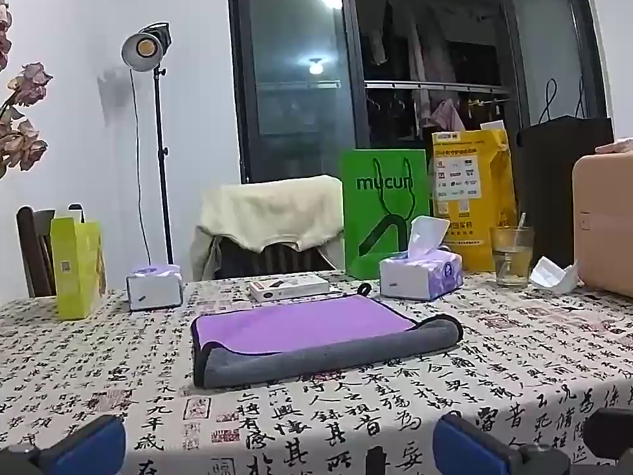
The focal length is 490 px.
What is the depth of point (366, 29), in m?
3.344
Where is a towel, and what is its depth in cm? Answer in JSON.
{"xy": [295, 211], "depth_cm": 181.3}
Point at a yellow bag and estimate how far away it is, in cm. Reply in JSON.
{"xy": [475, 197], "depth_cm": 95.8}
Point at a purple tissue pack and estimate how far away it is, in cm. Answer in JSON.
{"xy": [428, 276], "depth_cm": 74.1}
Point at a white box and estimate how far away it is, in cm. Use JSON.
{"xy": [155, 287], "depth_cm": 84.4}
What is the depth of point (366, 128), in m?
2.437
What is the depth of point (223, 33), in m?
2.178
